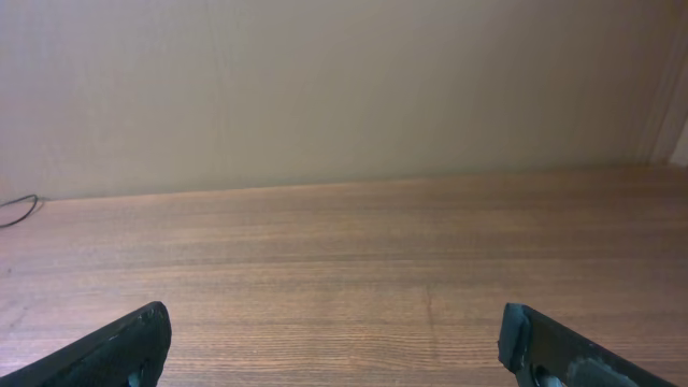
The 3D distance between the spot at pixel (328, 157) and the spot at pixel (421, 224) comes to 23.0 centimetres.
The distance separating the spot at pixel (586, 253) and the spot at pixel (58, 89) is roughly 84.3 centimetres.
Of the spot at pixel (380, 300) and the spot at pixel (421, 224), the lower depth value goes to the spot at pixel (380, 300).
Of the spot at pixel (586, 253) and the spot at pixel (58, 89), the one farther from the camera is the spot at pixel (58, 89).
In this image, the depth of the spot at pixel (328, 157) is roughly 63.9 centimetres.
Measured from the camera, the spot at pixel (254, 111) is 60.7 centimetres away.
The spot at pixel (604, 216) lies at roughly 46.7 centimetres from the camera.
